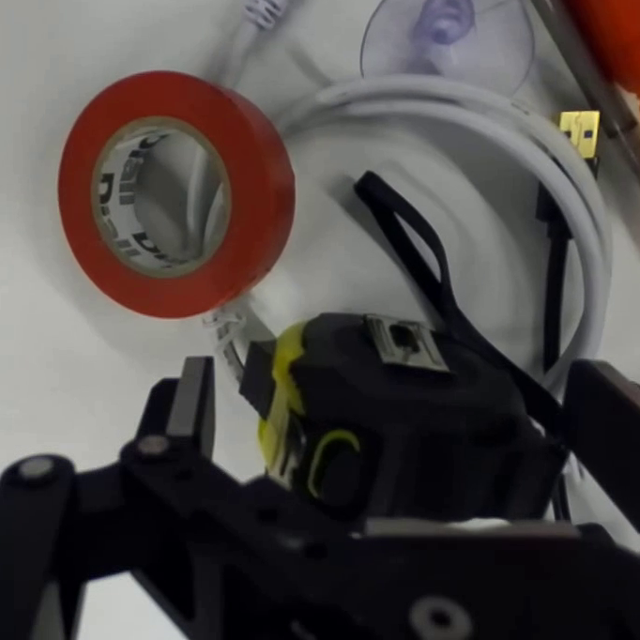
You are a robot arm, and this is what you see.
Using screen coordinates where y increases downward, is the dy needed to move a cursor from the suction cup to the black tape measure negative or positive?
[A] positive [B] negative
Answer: A
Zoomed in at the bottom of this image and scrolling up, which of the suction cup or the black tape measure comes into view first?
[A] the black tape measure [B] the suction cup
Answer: A
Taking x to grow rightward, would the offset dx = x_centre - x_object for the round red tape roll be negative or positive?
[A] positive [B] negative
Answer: A
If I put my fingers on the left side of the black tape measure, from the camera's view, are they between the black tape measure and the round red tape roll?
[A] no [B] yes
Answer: B
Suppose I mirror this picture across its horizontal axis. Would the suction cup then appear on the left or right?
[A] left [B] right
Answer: B
